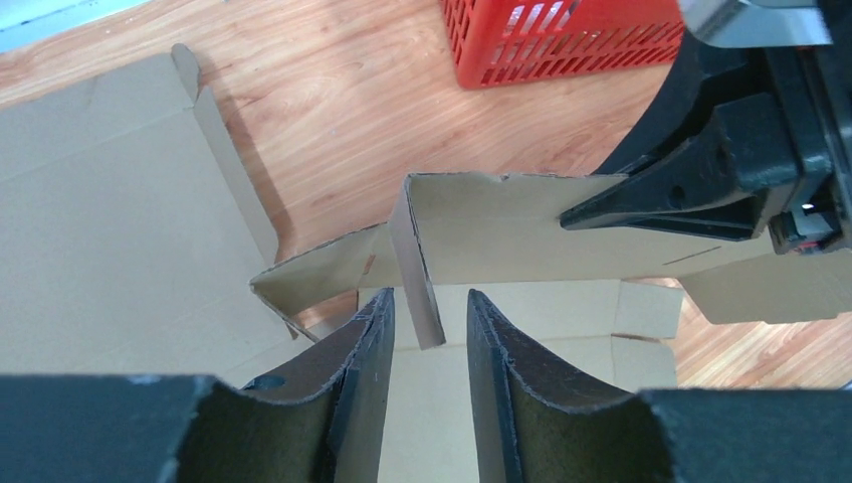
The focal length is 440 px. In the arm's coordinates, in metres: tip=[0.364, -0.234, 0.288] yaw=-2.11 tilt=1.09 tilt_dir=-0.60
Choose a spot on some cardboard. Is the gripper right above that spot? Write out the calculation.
Cardboard: at (140, 238)
Going straight down, the gripper lands at: (428, 297)
Offset right in the picture ≈ -0.239 m
Offset up in the picture ≈ 0.068 m
Picture right, in the arm's axes = (cos(yaw), sin(yaw)) = (cos(-2.11), sin(-2.11)) = (-0.513, -0.858)
Picture up, in the arm's axes = (-sin(yaw), cos(yaw)) = (0.858, -0.513)
Move = offset right × picture right + offset up × picture up = -0.239 × (-0.513, -0.858) + 0.068 × (0.858, -0.513) = (0.181, 0.170) m
Goal = tip + move = (0.364, -0.234) + (0.181, 0.170) = (0.545, -0.064) m
Length of the move = √(0.181² + 0.170²) = 0.248 m
Lined up (within 0.02 m)? 0.248 ≥ 0.02, so no
